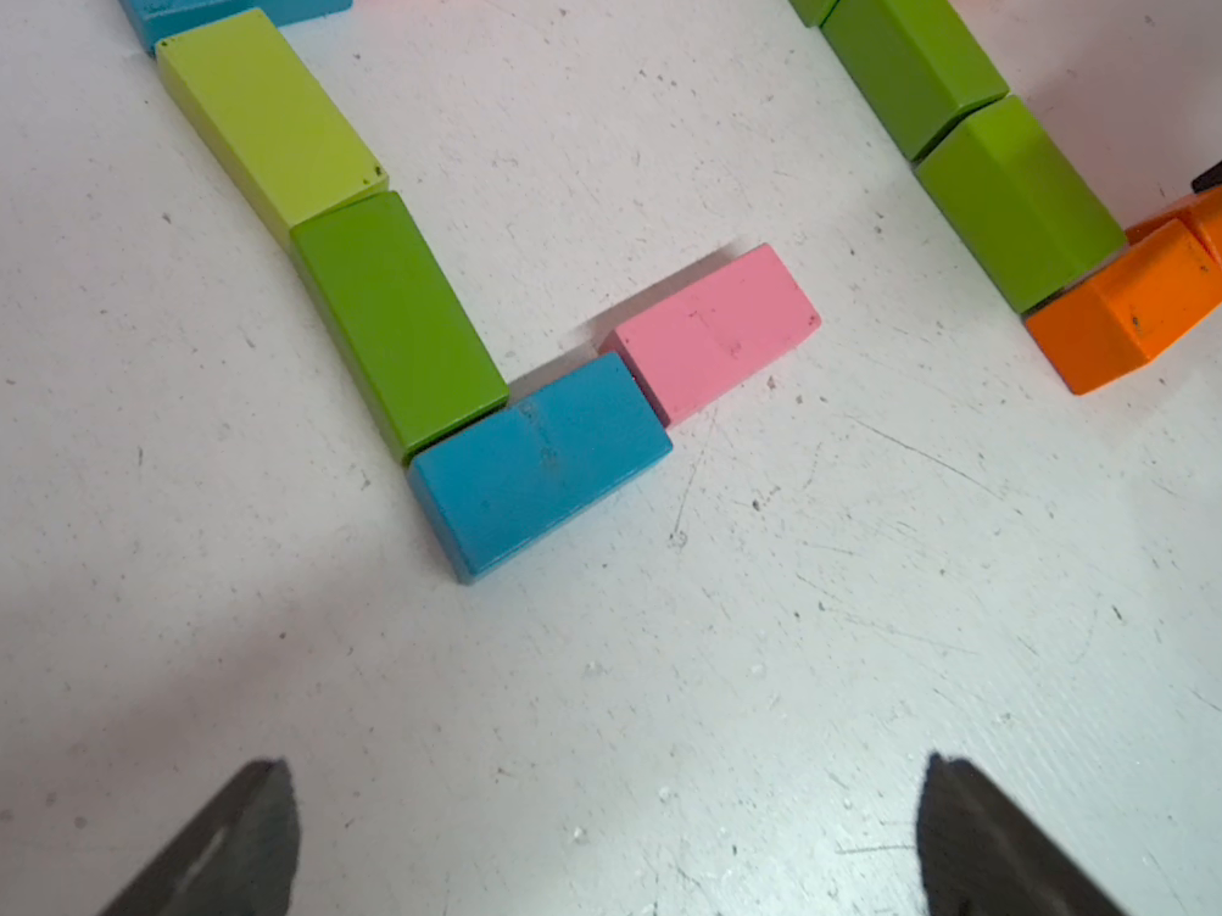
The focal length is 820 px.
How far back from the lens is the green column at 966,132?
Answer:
Around 10.9 inches.
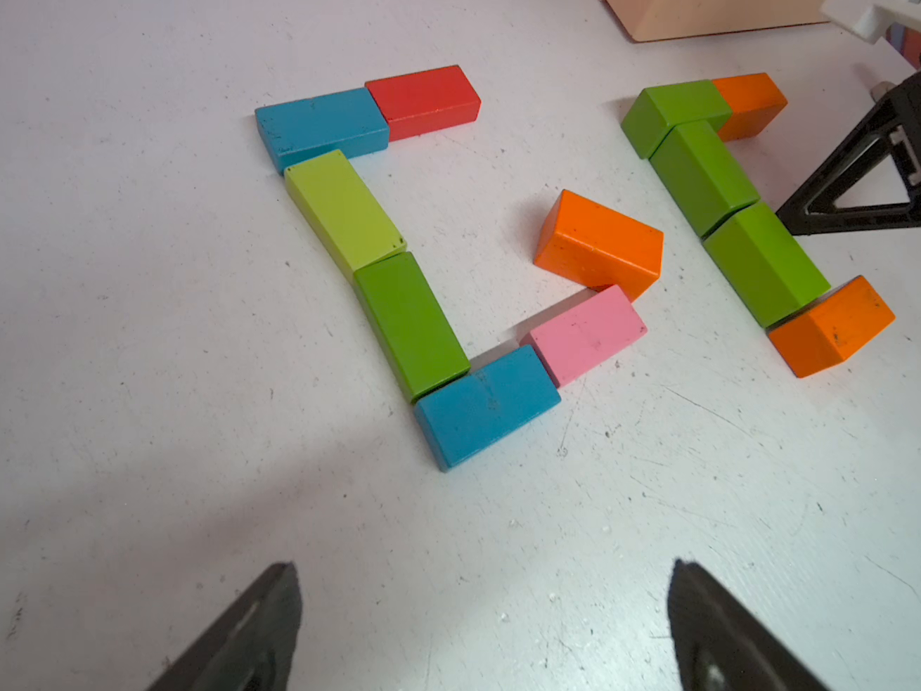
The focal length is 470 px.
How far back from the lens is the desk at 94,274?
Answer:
Around 7.7 inches.
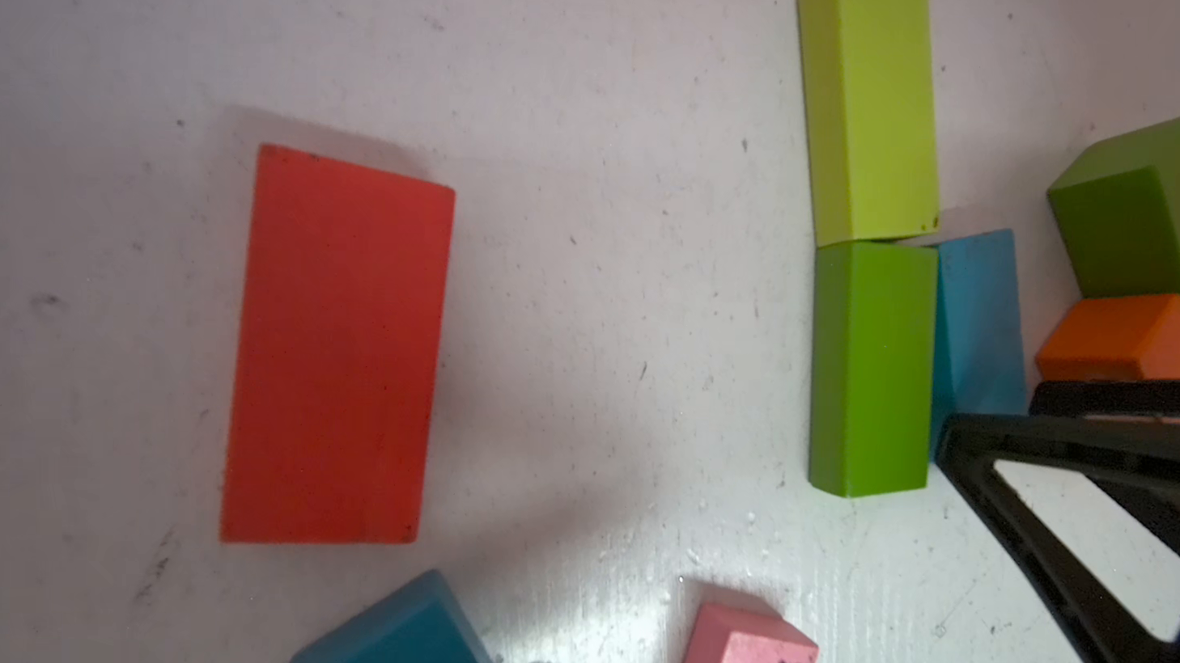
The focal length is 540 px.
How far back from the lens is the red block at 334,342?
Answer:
Around 3.6 inches.
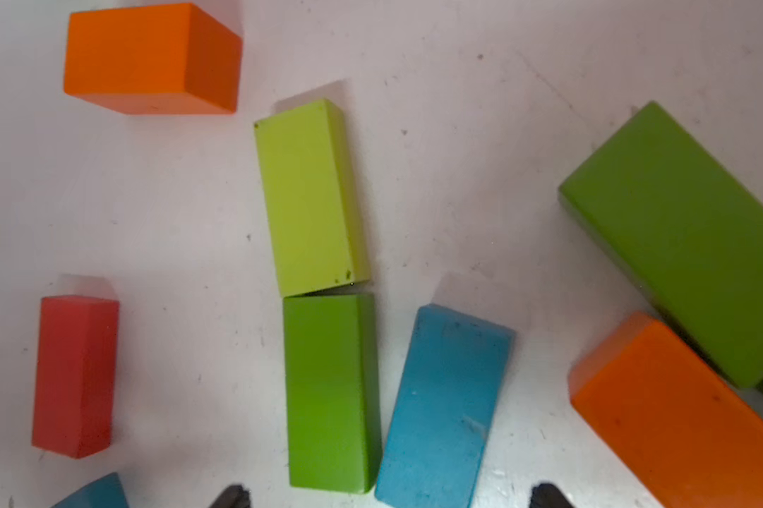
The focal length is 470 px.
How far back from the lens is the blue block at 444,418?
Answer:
Around 5.8 inches.
